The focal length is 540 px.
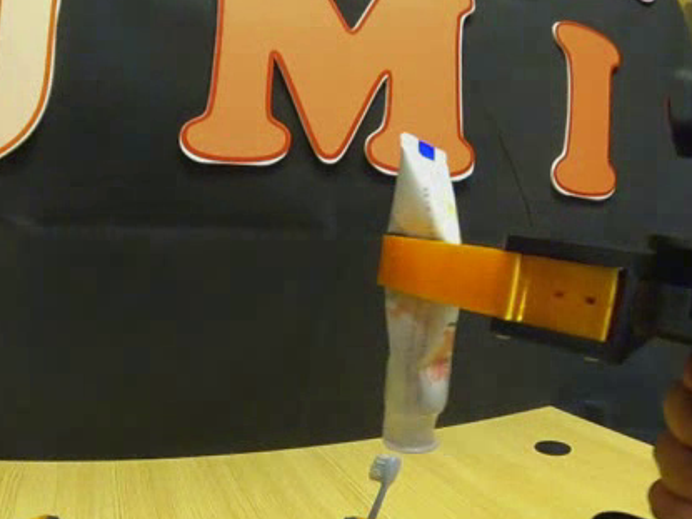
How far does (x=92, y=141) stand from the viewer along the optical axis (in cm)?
49.5

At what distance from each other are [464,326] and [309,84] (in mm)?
430

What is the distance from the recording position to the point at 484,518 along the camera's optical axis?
51.3 cm

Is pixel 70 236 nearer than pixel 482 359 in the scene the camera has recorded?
Yes

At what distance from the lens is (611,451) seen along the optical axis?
2.288 ft

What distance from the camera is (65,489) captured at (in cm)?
47.5

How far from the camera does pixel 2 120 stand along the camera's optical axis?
17.63 inches

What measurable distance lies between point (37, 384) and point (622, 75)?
42.60 inches

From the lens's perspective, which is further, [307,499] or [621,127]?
[621,127]

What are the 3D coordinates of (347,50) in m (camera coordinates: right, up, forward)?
(0.015, 0.283, 0.603)

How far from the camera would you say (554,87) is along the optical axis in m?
0.764

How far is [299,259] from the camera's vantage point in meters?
0.622

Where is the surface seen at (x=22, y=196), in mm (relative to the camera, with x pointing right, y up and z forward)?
(-327, 80, 472)

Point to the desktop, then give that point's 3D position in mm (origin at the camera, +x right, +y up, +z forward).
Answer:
[137, 514], at (-198, -298, 456)

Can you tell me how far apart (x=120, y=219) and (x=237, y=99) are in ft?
0.645

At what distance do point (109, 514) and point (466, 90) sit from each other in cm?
72.4

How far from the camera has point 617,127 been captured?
0.847 metres

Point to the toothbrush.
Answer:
(384, 474)

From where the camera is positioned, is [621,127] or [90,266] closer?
[90,266]
